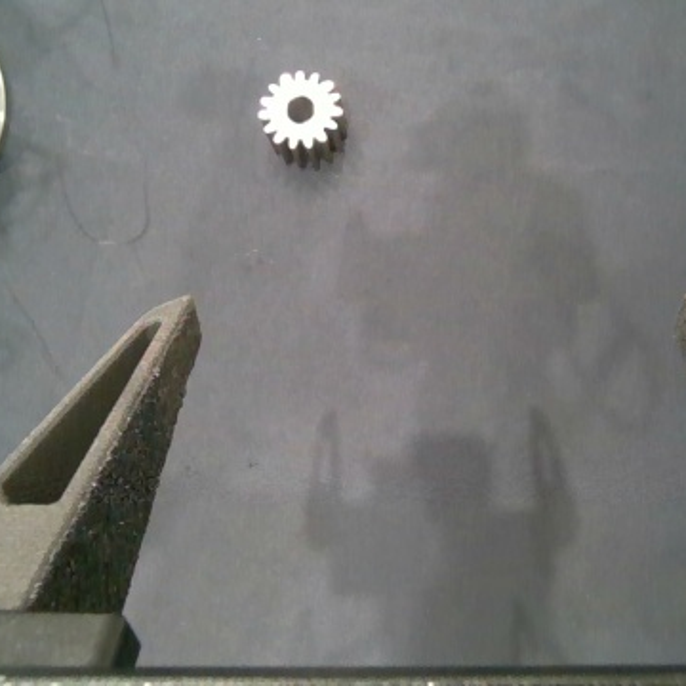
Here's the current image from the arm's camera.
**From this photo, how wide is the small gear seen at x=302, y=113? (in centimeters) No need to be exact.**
I'd say 4 cm.

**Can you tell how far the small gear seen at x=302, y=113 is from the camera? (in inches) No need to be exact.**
Looks like 13 in.

